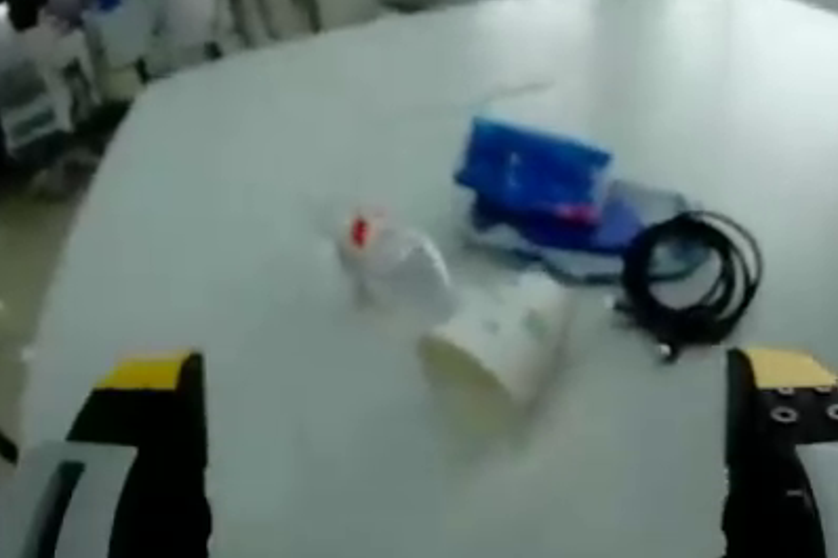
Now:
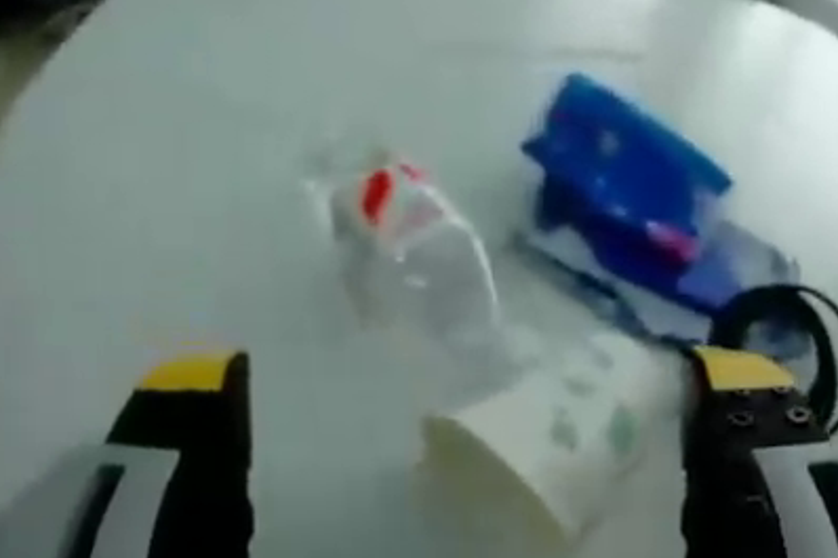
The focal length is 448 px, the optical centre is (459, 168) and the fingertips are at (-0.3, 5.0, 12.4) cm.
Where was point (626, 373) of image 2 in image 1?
[536, 293]
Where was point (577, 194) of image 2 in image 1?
[500, 201]
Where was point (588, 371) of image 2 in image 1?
[505, 293]
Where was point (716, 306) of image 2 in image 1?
[625, 246]
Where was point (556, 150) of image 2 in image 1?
[479, 176]
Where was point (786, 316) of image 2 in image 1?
[687, 238]
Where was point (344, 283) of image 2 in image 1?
[355, 297]
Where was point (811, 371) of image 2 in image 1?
[713, 274]
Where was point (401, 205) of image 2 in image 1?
[376, 232]
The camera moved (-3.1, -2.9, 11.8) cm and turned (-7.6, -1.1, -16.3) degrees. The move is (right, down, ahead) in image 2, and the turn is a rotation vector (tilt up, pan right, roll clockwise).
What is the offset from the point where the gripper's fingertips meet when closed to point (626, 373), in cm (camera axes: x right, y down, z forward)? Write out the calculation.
Same point in image 1: (536, 293)
Lens distortion: too large to triangulate
Depth by eye ~ 15.0 cm
Right of the camera ~ 6.4 cm
Down from the camera ~ 7.9 cm
From the fingertips = (right, down, depth) - fingertips = (6.4, 7.9, 15.0) - (-0.3, 5.0, 12.4) = (6.7, 2.9, 2.6) cm
Would closing now pinch that exact spot? no
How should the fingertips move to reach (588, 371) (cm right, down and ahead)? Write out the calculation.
Same point in image 1: (505, 293)
Lens distortion: too large to triangulate
Depth by eye ~ 14.7 cm
Right of the camera ~ 4.7 cm
Down from the camera ~ 7.4 cm
From the fingertips = (right, down, depth) - fingertips = (4.7, 7.4, 14.7) - (-0.3, 5.0, 12.4) = (5.0, 2.4, 2.3) cm
Would closing now pinch that exact spot? no
